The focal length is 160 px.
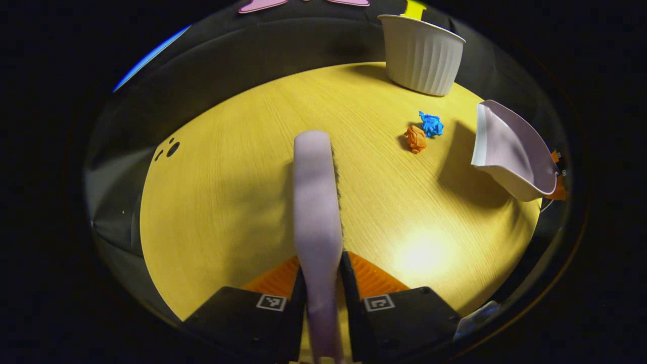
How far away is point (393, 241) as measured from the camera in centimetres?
14.4

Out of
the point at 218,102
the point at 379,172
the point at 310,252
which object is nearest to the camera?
the point at 310,252

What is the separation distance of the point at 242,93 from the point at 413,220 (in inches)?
20.97

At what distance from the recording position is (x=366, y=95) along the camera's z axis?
0.926ft

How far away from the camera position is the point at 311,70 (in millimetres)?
394

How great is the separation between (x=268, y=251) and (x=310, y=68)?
0.56 m

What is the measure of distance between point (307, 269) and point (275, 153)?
0.18m

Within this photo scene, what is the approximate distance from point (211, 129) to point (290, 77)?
290 mm

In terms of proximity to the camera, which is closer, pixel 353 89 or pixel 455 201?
pixel 455 201

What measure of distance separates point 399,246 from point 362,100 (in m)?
0.29

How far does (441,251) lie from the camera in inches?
5.01

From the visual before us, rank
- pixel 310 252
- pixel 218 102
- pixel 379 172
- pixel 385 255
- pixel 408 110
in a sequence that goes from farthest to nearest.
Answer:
pixel 218 102 → pixel 408 110 → pixel 379 172 → pixel 385 255 → pixel 310 252

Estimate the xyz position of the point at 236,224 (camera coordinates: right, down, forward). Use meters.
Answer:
(-0.107, 0.055, 0.175)

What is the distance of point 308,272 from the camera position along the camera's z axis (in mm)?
98

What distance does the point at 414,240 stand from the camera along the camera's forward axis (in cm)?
14.0

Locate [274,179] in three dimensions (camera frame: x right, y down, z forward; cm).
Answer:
(-6.3, -0.9, 20.2)

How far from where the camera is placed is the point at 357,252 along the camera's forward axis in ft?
0.47

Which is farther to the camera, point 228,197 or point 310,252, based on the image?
point 228,197

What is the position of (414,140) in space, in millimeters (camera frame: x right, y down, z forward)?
(121, -66, 181)

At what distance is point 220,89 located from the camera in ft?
1.03

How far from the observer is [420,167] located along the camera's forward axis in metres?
0.18

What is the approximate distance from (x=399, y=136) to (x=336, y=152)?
10.2cm

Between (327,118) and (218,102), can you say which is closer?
(327,118)
